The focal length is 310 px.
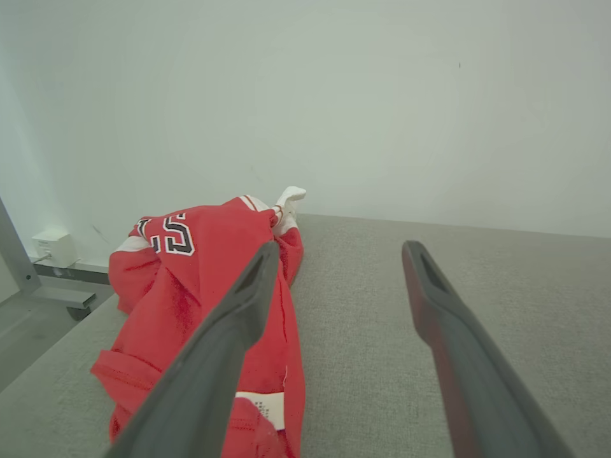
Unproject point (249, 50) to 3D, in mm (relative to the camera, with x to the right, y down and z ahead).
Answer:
(-105, -341, 606)

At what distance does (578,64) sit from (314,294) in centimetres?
60.5

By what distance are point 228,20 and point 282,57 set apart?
0.119m

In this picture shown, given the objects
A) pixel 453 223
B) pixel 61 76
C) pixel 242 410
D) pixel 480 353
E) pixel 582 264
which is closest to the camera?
pixel 480 353

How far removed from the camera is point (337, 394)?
0.216 m

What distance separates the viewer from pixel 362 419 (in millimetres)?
199

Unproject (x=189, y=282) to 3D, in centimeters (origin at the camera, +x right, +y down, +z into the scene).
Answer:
(-10.0, 4.7, 27.7)

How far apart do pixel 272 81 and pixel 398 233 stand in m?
0.401

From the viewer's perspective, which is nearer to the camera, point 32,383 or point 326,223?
point 32,383

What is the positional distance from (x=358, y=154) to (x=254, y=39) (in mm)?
290

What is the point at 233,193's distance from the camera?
0.720 meters

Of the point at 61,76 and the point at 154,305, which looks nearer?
the point at 154,305

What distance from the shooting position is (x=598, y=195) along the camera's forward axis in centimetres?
53.6

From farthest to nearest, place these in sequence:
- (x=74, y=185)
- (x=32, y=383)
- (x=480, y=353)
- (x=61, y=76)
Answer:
(x=74, y=185) → (x=61, y=76) → (x=32, y=383) → (x=480, y=353)

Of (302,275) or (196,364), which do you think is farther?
(302,275)

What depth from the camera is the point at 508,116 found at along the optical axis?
53.3cm

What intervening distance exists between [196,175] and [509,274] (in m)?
0.649

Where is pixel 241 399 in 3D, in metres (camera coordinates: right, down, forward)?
(-0.039, 0.106, 0.189)

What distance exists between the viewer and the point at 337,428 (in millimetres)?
196

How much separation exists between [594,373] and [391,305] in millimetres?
168

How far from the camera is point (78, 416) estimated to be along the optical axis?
0.733 feet

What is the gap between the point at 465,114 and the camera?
1.806ft

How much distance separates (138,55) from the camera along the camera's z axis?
0.660 m
